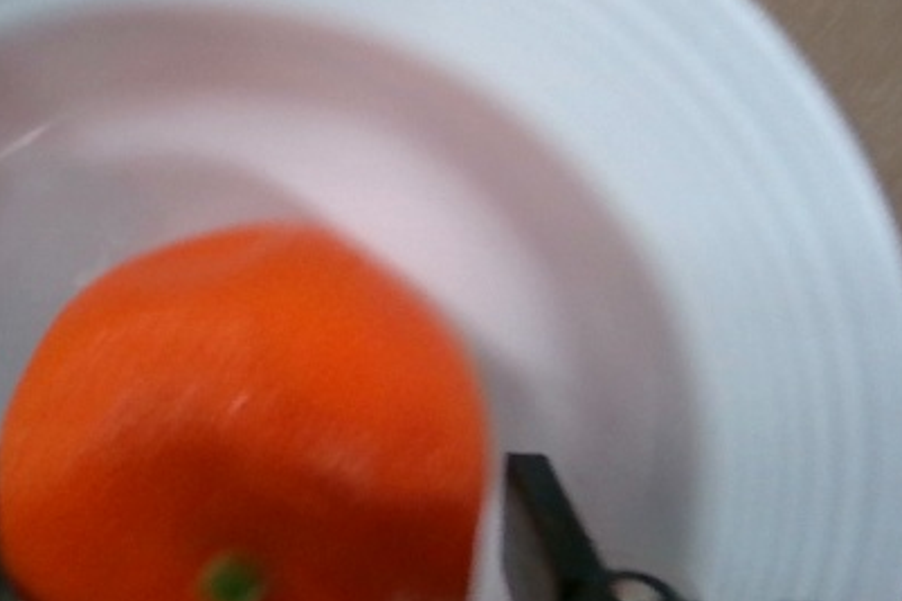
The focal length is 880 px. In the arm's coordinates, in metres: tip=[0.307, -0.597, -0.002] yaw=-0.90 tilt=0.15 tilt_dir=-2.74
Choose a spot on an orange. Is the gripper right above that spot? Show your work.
Orange: at (241, 451)
Where the gripper would land: (271, 508)
Gap right in the image ≈ 0.002 m
Gap up in the image ≈ 0.042 m
Image right, in the arm's axes = (cos(yaw), sin(yaw)) = (cos(-0.90), sin(-0.90)) = (0.622, -0.783)
Image up, in the arm's axes = (-sin(yaw), cos(yaw)) = (0.783, 0.622)
Move = gap right * image right + gap up * image up = 0.002 * (0.622, -0.783) + 0.042 * (0.783, 0.622) = (0.034, 0.025) m
Target = tip + move = (0.307, -0.597) + (0.034, 0.025) = (0.341, -0.572) m
Length of the move = sqrt(0.034^2 + 0.025^2) = 0.042 m
Lined up (within 0.02 m)? 0.042 >= 0.02, so no
